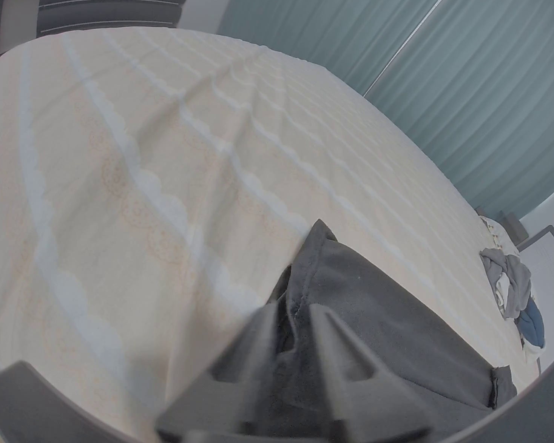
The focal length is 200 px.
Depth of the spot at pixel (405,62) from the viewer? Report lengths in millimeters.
911 millimetres
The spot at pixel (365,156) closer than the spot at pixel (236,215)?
no
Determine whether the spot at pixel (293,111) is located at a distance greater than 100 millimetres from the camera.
yes
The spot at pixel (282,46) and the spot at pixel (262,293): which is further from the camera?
the spot at pixel (282,46)
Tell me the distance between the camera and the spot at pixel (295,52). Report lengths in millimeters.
1246 millimetres
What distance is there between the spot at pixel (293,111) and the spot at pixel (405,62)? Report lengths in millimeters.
1377 millimetres
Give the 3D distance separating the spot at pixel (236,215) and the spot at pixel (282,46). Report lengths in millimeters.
1829 millimetres
